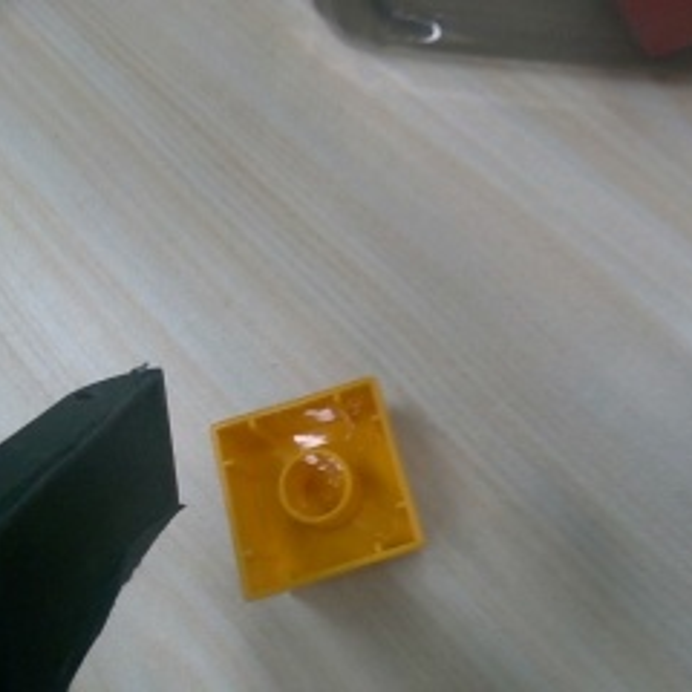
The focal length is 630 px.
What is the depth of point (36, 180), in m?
0.163
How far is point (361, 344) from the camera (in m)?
0.144
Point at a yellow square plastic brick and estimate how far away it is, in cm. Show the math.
Position in the image: (321, 511)
Opposite edges: (228, 513), (399, 461)
Size in the image = sqrt((399 - 228)^2 + (513 - 461)^2) = 179 px
Actual size: about 3.3 cm
Depth = focal length * actual size / size in the image = 630 * 3.3 / 179 = 11.6 cm
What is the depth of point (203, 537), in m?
0.131
